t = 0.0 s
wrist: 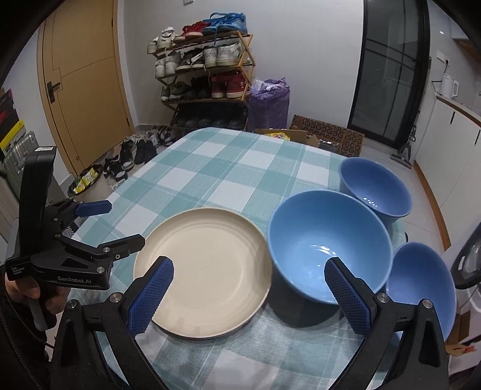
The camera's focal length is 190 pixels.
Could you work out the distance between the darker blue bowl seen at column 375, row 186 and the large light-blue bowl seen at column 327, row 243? 20.3 centimeters
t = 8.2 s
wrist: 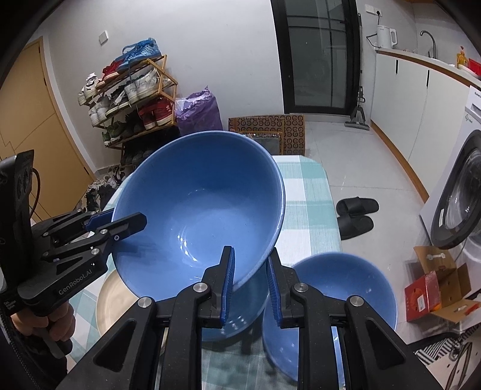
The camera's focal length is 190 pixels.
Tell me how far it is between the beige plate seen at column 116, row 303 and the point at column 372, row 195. 124.7 centimeters
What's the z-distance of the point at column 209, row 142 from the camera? 18.6 centimeters
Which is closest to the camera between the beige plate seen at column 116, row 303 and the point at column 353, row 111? the beige plate seen at column 116, row 303
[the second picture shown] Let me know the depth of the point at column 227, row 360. 20.6 centimeters
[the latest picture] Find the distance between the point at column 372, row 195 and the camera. 93.5 centimeters
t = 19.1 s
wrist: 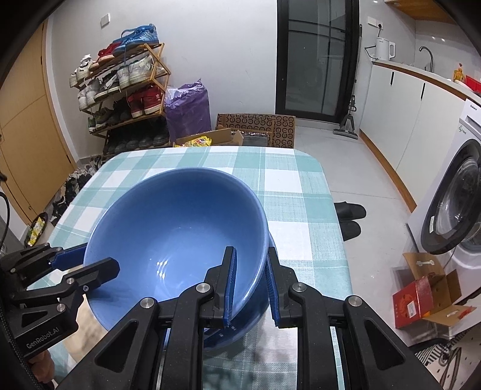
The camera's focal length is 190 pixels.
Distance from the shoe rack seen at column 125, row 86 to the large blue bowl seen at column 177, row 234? 102.1 centimeters
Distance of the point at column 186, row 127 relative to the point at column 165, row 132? 24.8 centimeters
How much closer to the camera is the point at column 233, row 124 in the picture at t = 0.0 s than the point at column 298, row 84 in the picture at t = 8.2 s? 33.7 centimeters
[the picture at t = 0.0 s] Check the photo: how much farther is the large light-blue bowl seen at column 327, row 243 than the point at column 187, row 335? 10.3 centimeters
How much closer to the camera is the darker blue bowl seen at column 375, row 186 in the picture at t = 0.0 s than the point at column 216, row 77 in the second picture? 57.3 centimeters
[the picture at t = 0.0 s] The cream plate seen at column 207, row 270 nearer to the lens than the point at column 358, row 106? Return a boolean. true
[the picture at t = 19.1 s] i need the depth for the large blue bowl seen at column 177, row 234 20.0 centimeters
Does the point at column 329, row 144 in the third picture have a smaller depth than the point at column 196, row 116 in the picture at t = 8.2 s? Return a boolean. false
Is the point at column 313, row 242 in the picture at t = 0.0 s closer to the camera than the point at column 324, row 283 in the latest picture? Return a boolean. false
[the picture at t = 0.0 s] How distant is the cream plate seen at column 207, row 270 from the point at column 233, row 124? 103.1 centimeters
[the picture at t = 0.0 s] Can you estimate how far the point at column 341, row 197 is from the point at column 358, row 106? 173.8 centimeters
